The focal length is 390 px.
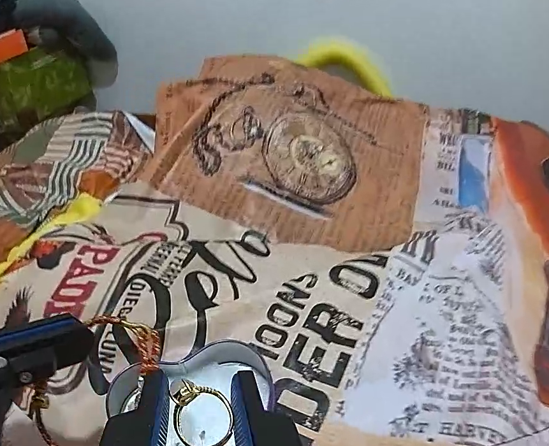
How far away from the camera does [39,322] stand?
0.145m

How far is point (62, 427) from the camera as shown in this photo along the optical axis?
205 mm

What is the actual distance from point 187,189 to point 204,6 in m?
1.069

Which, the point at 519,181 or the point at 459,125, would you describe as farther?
the point at 459,125

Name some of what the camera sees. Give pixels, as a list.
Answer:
- heart-shaped purple tin [261, 375]
- thin gold ring [202, 424]

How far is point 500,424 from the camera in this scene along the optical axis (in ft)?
0.635

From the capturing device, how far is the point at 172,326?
264 millimetres

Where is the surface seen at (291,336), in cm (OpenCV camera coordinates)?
(1.3, 7.9, 26.8)

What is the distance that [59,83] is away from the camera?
4.440ft

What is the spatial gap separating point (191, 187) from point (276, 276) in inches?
7.63

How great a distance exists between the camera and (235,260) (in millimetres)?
362

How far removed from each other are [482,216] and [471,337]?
0.223m

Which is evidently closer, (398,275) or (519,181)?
(398,275)

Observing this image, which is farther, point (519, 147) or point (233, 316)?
point (519, 147)

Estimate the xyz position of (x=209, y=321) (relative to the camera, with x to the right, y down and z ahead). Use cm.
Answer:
(-4.6, 7.0, 27.0)

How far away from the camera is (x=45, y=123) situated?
97.6cm

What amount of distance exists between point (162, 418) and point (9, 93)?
4.919 ft

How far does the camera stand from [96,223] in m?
0.438
